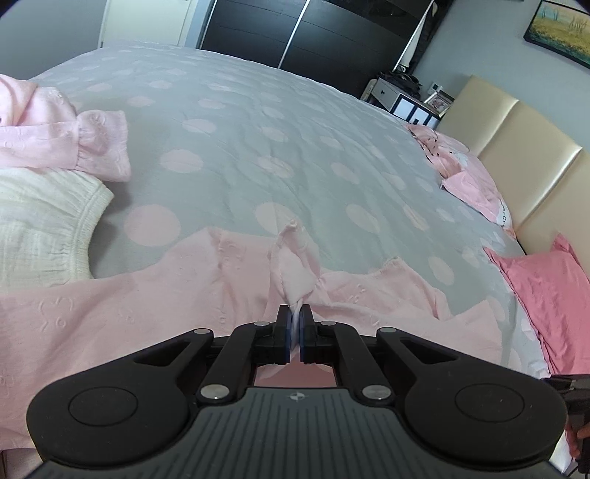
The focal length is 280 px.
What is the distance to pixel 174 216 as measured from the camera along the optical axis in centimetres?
32.4

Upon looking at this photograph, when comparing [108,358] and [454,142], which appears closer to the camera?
[108,358]

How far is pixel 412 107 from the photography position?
1490 mm

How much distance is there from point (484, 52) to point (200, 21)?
6.897ft

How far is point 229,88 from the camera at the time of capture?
0.725 meters

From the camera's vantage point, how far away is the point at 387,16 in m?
1.586

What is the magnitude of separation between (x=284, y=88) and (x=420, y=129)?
726 millimetres

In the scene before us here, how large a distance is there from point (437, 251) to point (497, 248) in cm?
40.5

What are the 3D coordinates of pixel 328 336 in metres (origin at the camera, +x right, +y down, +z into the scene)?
(0.012, 0.035, 0.102)

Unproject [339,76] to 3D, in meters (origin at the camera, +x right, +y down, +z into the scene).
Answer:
(0.361, -1.433, 1.993)

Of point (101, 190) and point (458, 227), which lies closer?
point (101, 190)

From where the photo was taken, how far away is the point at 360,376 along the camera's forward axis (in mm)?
65

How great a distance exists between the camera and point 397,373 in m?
0.073

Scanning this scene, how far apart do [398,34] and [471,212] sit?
6.218 feet

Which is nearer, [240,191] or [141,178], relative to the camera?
[141,178]

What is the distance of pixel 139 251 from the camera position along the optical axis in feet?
0.887

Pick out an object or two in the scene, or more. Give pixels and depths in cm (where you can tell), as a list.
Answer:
- cream ribbed garment (41,228)
- beige headboard (523,154): 89.5 cm
- pale pink embossed garment (121,305): 21.5 cm
- dark wardrobe (313,33): 171.7 cm

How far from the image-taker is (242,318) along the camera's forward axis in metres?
0.245
